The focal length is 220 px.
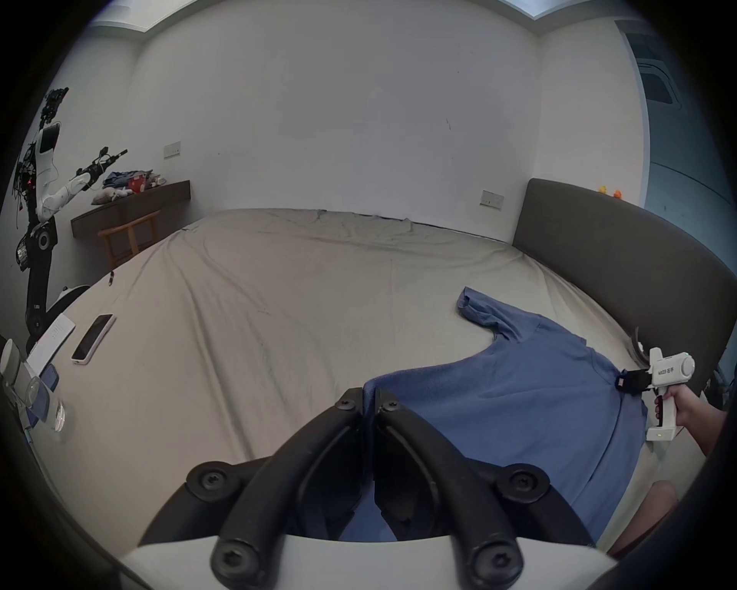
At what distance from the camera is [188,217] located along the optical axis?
1.122 meters

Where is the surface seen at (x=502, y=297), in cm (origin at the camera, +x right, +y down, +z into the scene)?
(37.6, 0.5, 54.3)

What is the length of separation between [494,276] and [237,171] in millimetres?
1438

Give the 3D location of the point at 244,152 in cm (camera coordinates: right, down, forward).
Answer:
(-72.7, -84.0, 96.8)

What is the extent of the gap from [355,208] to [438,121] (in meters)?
0.722

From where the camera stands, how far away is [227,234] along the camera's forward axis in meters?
0.722

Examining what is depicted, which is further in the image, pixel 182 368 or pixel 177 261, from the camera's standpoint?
pixel 177 261

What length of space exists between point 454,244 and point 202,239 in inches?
42.11

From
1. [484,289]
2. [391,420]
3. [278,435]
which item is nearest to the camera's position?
[391,420]

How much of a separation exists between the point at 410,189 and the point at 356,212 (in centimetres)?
33.9

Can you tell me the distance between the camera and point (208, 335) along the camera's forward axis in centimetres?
29.7

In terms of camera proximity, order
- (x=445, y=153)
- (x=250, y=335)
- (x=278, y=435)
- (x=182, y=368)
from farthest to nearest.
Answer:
(x=445, y=153) → (x=250, y=335) → (x=182, y=368) → (x=278, y=435)

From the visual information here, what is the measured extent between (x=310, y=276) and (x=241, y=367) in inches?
11.38

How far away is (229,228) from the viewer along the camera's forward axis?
791 mm

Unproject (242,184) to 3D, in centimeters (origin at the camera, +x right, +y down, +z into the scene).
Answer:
(-76.3, -67.1, 107.0)

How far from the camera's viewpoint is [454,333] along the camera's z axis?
1.278ft

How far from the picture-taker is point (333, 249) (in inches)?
26.43

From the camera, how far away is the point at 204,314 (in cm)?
33.7

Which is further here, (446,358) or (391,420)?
(446,358)

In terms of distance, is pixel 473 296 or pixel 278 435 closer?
pixel 278 435

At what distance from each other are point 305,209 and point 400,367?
1138mm

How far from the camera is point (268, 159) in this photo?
1012 millimetres

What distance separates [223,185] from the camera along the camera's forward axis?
105.3cm
